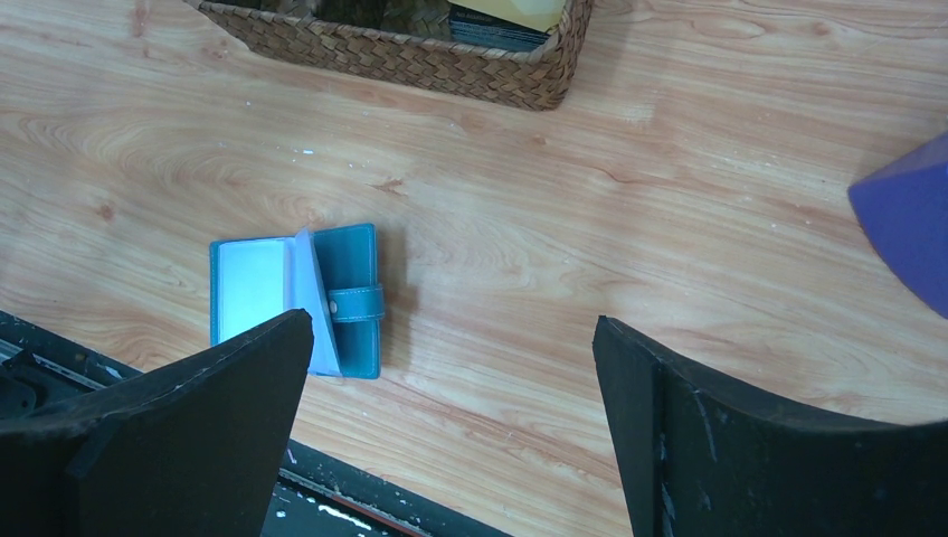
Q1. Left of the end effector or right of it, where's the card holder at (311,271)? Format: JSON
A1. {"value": "left"}

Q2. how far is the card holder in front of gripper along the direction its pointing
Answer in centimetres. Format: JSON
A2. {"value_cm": 11.0}

